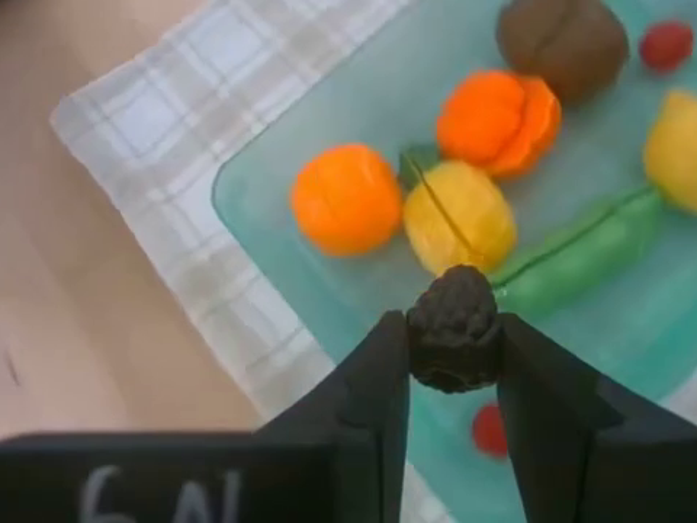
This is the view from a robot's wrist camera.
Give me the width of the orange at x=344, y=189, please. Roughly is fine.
0.05 metres

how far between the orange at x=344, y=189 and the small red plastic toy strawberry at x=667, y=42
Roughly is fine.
0.17 metres

